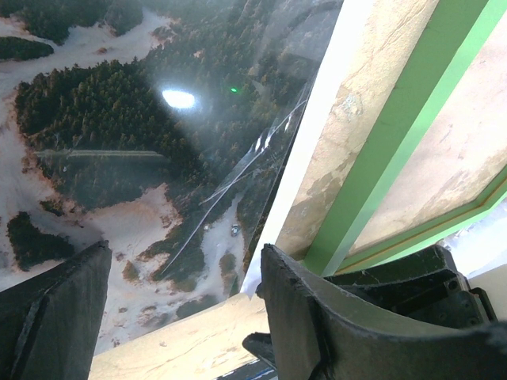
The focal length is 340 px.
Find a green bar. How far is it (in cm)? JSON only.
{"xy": [463, 20], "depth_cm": 15.0}
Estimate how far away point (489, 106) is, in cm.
26.2
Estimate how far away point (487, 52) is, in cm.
20.7
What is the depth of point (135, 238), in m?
0.154
